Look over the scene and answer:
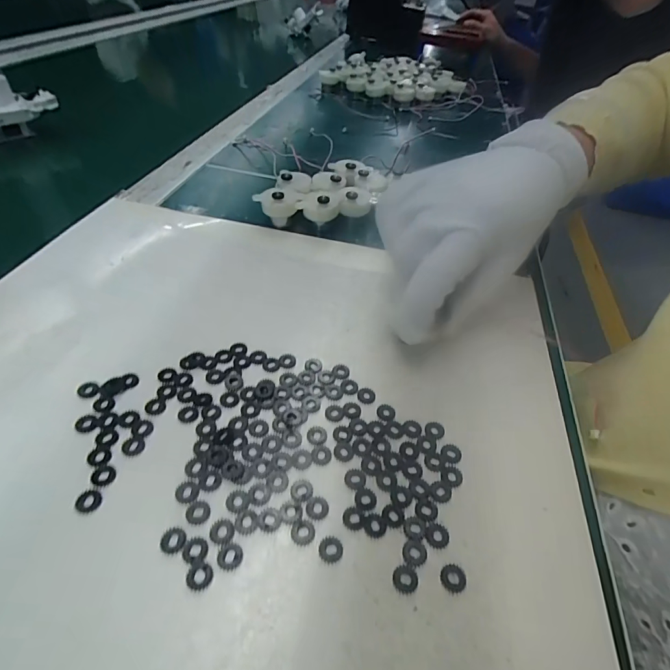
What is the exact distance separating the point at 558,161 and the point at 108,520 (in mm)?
308

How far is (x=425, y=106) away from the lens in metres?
0.60

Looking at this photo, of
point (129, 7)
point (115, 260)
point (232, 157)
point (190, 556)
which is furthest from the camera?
point (129, 7)

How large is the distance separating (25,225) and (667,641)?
0.96 metres

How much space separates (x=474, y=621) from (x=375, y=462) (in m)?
0.08

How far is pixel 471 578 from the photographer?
0.556 feet

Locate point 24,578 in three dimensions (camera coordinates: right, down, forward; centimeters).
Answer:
(-12.7, 10.0, 16.3)

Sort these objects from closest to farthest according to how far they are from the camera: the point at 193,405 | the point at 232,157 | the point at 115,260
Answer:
the point at 193,405
the point at 115,260
the point at 232,157

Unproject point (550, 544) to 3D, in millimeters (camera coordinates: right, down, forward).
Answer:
(102, 98, 184)

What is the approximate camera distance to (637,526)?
0.20 meters

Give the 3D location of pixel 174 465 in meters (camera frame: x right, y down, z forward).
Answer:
(-0.079, 0.065, 0.195)

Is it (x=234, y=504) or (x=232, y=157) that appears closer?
(x=234, y=504)

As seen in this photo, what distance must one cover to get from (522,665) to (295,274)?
10.00 inches

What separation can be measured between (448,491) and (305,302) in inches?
6.27

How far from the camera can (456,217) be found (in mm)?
215

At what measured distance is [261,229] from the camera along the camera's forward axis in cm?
34.7

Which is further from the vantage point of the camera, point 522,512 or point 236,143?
point 236,143

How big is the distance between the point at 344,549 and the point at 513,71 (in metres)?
1.37

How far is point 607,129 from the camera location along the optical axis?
25.7cm

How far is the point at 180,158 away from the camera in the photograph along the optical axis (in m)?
0.42

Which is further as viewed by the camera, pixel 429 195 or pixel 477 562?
pixel 429 195

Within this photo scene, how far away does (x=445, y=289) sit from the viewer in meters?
0.22

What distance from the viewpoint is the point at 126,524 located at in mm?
177
